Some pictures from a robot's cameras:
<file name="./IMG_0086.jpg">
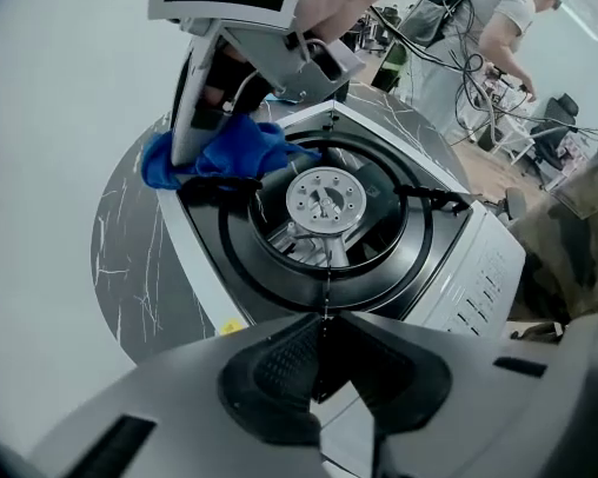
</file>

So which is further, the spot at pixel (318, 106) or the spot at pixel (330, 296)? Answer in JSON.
{"result": "spot at pixel (318, 106)"}
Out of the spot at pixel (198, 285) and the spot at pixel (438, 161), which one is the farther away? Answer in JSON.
{"result": "spot at pixel (438, 161)"}
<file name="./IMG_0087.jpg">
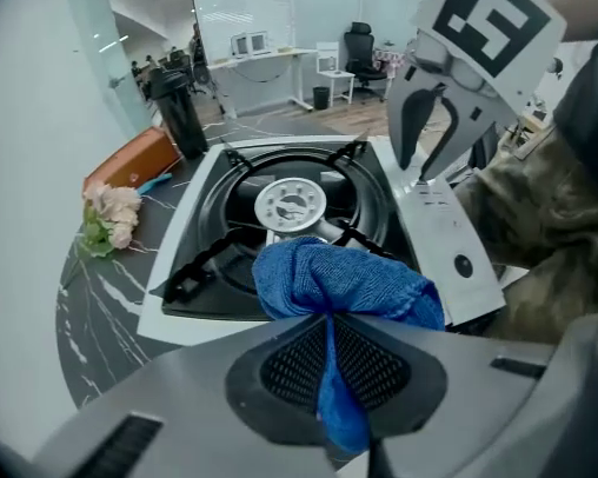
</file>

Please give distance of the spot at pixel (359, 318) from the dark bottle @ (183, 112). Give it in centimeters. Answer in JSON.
{"result_cm": 47.0}
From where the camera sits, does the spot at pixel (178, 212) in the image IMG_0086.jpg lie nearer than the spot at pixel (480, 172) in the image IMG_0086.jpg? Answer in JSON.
{"result": true}
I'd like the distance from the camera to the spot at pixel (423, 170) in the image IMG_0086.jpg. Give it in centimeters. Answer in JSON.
{"result_cm": 14.8}
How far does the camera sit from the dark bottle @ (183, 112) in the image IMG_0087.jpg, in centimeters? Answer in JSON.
{"result_cm": 29.9}
